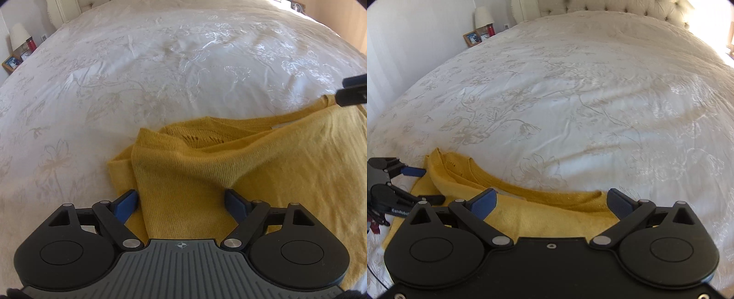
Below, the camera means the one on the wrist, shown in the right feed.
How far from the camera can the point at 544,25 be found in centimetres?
80.2

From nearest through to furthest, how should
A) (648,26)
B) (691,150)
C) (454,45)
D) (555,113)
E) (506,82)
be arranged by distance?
(691,150) < (555,113) < (506,82) < (648,26) < (454,45)

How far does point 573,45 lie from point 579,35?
0.164m

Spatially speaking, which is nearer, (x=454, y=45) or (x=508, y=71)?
(x=508, y=71)

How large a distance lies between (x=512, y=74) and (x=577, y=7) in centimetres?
90.3

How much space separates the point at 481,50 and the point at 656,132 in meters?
0.849

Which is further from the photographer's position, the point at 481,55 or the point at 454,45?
the point at 454,45

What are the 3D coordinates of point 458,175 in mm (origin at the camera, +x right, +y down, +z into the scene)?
(-141, 33, 221)

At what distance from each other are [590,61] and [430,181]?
0.477m

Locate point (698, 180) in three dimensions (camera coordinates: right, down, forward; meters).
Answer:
(0.192, 0.037, 0.167)

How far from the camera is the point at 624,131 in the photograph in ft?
0.785

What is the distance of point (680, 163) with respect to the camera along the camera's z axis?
0.619 ft

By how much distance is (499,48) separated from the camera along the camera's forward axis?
663 mm

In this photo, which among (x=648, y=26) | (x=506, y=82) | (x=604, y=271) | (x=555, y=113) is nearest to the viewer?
(x=604, y=271)

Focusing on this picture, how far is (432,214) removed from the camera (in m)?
0.065

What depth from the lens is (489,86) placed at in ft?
1.287

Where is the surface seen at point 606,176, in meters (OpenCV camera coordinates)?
(0.062, 0.028, 0.197)

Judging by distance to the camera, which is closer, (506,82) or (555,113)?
(555,113)

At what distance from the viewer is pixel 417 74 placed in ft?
3.332

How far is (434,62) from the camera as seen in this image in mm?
1099

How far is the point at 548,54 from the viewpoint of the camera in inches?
20.00

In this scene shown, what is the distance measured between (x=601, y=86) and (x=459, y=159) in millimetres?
303

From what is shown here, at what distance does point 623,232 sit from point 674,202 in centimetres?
15.3
